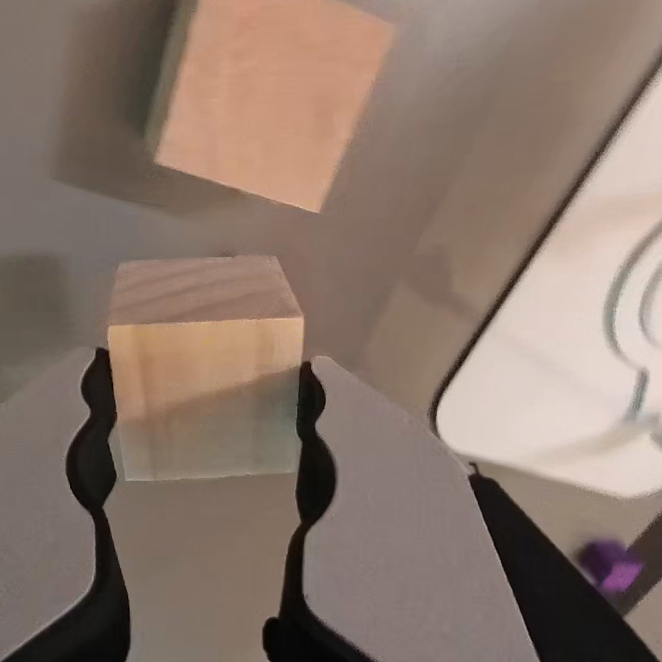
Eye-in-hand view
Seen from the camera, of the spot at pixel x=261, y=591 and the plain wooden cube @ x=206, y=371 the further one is the spot at pixel x=261, y=591.
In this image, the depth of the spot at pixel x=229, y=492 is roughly 28.8 centimeters.
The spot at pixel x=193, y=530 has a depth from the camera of 29.2 centimeters.
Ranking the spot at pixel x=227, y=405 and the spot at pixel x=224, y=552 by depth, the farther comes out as the spot at pixel x=224, y=552.
